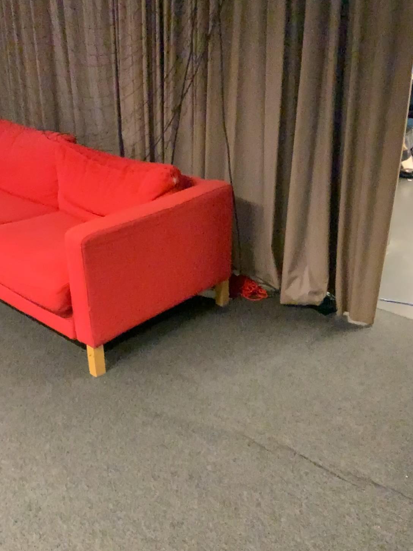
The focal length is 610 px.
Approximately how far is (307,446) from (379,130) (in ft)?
4.35

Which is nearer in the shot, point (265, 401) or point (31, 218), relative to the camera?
point (265, 401)

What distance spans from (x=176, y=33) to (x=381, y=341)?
1760 mm

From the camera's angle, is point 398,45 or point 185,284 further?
point 185,284

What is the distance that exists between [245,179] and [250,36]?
0.67 meters

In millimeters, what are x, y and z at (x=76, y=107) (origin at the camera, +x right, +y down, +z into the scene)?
(-818, -1059, 3781)

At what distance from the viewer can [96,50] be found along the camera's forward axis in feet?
11.4

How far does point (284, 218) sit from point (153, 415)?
119 centimetres

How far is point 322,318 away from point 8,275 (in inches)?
58.0

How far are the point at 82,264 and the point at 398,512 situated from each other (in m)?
1.37

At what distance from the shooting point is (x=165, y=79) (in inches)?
122

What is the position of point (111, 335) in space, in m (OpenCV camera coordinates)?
(-0.40, 0.25, 2.54)

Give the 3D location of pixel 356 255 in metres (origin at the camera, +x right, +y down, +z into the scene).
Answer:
(0.67, -0.09, 2.78)

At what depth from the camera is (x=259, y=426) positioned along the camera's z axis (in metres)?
2.25

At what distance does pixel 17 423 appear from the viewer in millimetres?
2255

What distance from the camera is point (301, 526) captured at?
1841 millimetres

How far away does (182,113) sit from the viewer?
3.08 metres

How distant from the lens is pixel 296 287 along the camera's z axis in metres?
3.02

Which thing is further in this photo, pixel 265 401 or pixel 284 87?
pixel 284 87

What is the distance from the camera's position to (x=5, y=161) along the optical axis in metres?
3.57

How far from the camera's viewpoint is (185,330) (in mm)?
2863

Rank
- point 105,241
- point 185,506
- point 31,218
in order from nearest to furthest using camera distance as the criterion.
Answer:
point 185,506
point 105,241
point 31,218

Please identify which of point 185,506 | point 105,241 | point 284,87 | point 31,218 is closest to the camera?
point 185,506
